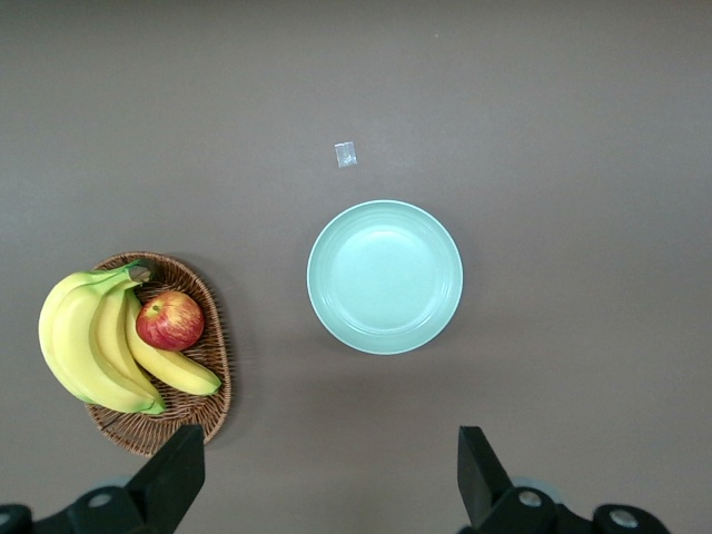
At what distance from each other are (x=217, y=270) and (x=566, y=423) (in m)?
0.517

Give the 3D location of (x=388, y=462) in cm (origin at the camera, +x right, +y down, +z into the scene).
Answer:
(4.1, 26.5, 59.8)

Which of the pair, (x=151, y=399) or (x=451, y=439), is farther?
(x=451, y=439)

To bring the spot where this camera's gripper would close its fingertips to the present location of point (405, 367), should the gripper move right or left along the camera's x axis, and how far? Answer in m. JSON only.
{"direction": "right", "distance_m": 0.073}

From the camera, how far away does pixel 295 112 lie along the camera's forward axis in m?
0.559

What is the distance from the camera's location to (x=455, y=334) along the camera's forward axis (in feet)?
1.891

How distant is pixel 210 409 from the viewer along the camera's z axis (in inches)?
23.12

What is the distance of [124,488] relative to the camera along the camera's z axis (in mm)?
108

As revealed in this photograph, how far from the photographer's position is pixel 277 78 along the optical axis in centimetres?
55.6

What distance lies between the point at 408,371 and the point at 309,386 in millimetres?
138

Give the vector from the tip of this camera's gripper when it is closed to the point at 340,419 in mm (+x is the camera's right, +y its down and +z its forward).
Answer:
(-15, 143, 432)

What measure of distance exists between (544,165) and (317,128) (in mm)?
296

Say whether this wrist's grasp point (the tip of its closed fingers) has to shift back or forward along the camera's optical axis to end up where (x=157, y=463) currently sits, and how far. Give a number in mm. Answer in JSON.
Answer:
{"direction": "back", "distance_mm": 43}

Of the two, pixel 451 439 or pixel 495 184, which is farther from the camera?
pixel 451 439

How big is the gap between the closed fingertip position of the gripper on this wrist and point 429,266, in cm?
41.7

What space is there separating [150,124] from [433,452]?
58.7cm

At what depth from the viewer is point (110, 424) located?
23.31 inches

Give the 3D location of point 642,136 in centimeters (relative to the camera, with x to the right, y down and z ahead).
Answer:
(35.8, -17.2, 54.0)

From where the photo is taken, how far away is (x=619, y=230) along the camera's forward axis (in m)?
0.553

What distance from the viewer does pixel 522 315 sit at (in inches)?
22.42

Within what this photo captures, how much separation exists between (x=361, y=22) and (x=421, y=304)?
1.209 feet

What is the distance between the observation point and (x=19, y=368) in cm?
61.4

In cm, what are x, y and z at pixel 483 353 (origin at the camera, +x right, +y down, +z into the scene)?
(16.6, 10.9, 57.7)

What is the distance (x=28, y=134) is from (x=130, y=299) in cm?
27.4

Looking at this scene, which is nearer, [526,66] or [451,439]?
[526,66]
